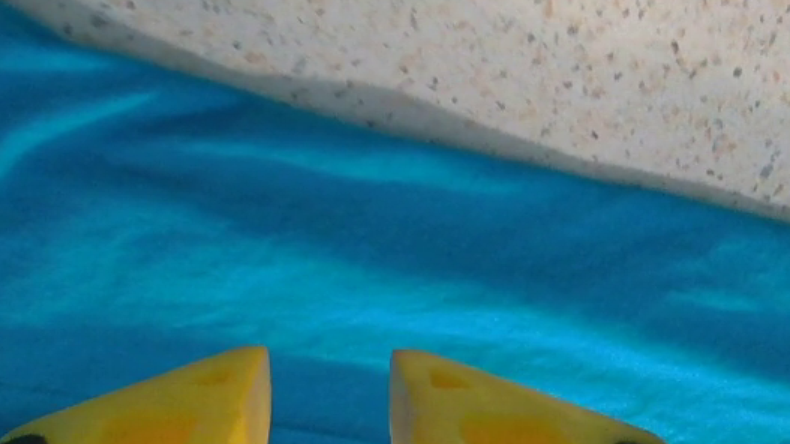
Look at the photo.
the fabric at column 78, row 222 distance from fingertips = 0.091 m
